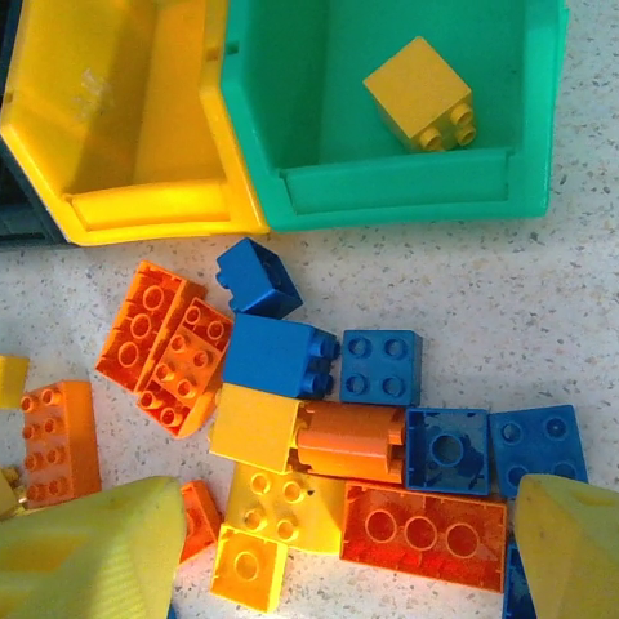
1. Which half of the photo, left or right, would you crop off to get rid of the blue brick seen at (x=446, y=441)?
right
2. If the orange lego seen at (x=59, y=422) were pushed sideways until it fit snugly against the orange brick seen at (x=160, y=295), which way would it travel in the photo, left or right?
right
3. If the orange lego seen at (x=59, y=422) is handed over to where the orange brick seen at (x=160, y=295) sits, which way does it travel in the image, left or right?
right
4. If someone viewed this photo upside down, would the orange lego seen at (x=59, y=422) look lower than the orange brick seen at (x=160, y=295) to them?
no
